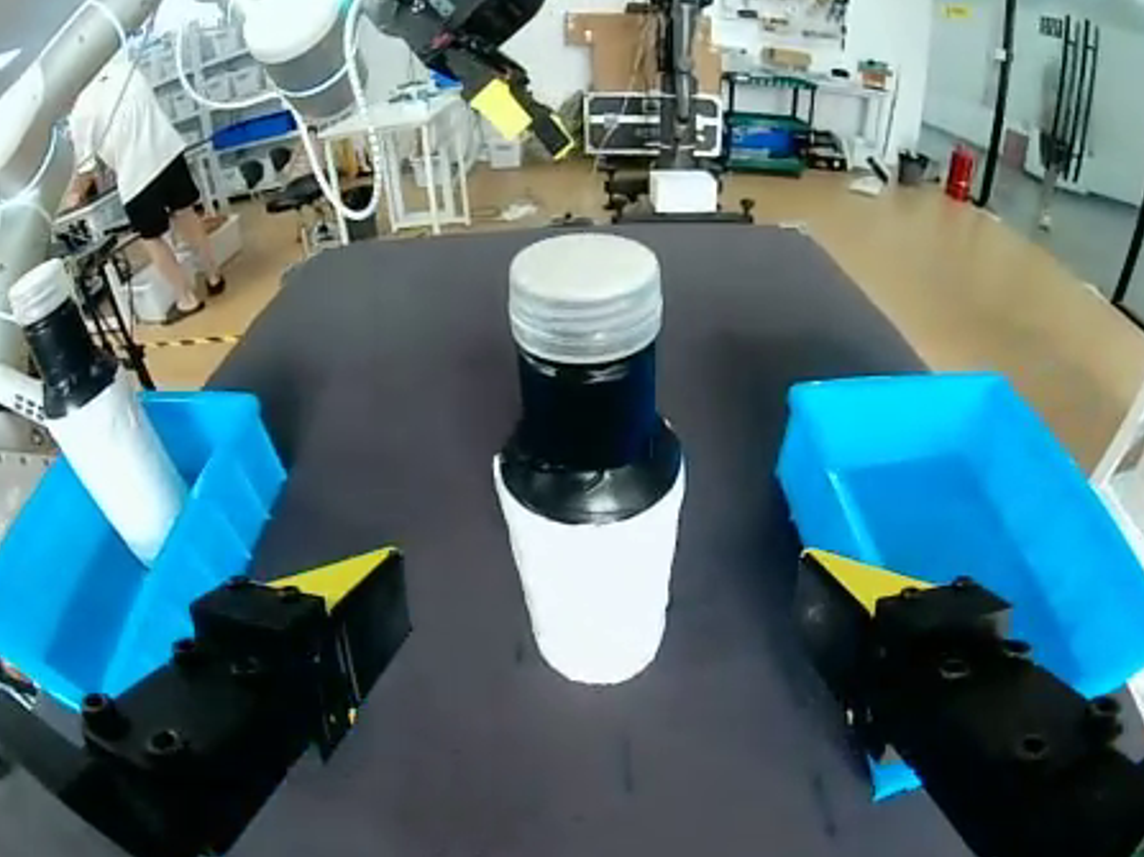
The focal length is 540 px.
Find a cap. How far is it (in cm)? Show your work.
Position in the image: (584, 290)
Edges: (510, 298), (661, 298)
Span in the image = 661 - 510 = 151 px
Real span ~ 3.8 cm
Distance = focal length * real span / span in the image = 540 * 3.8 / 151 = 13.6 cm
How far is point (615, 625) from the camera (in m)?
0.194
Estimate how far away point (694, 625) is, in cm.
25.8
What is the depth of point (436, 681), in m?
0.223
